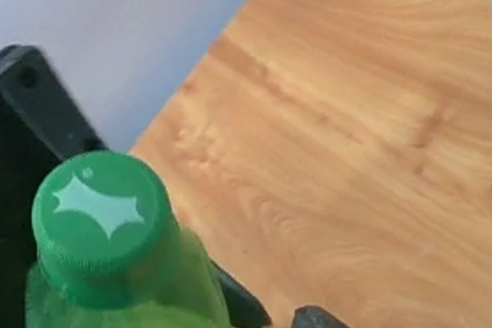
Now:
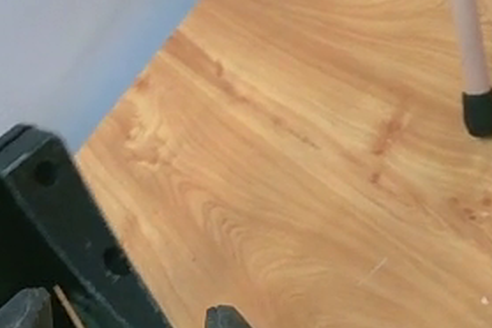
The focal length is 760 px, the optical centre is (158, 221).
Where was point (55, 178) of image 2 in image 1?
moved
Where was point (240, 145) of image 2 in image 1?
[287, 142]
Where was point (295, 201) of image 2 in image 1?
[341, 194]
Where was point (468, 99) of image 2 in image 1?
out of view
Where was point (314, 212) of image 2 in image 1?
[360, 204]
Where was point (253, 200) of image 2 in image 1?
[300, 194]
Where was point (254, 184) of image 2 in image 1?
[301, 179]
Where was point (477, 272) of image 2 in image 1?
out of view
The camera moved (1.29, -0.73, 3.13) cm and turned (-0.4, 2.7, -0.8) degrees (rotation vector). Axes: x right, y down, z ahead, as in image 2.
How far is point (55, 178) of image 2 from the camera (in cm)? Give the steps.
Same point in image 1: it moved, so can't triangulate
Depth by eye ≈ 21.3 cm
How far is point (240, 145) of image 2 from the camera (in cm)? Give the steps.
Same point in image 1: (287, 142)
Lens distortion: small
Without the rotation = (287, 142) rotated by (0.4, -2.7, 0.8) degrees = (252, 139)
Parallax in x = 252 - 240 = 12 px
Pixels from centre = 252 - 158 = 94 px
Depth = (focal length × move right - pixels from centre × move ahead) / parallax = (760 × 1.29 - 94 × 3.13) / 12 = (980.4 - 294.22) / 12 = 686.18 / 12 = 57.2 cm
